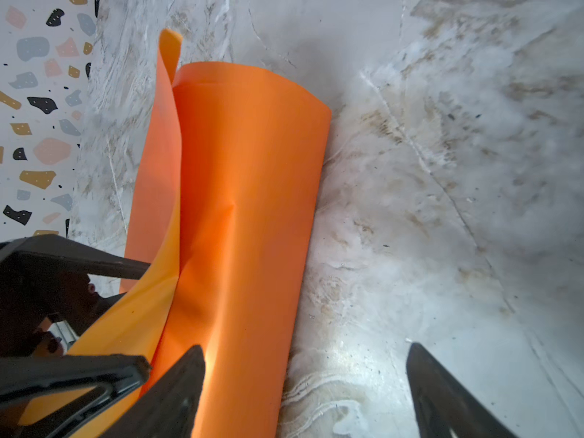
[INFO] the paper at pixel 246,190 gripper-relative location: left: 3.4 centimeters; up: 4.0 centimeters; forward: 6.5 centimeters
